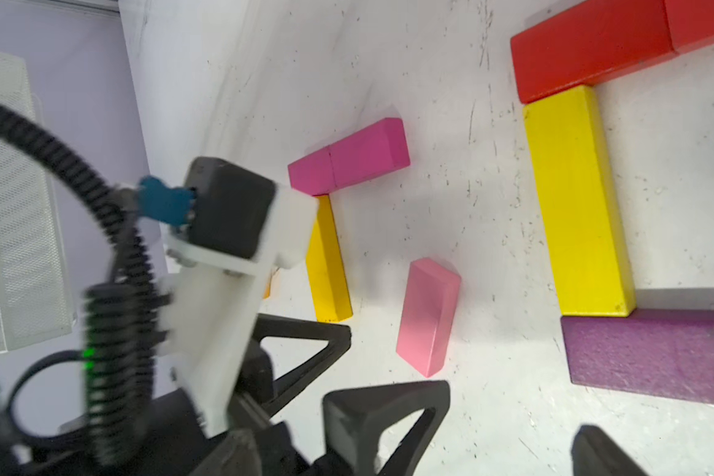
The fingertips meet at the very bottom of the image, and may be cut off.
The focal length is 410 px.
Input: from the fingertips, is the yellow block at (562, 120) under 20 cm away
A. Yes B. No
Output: A.
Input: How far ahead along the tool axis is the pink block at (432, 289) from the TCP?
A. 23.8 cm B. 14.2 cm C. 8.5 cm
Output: B.
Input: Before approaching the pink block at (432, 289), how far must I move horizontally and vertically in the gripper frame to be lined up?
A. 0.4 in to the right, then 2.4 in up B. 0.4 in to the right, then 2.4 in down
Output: B.
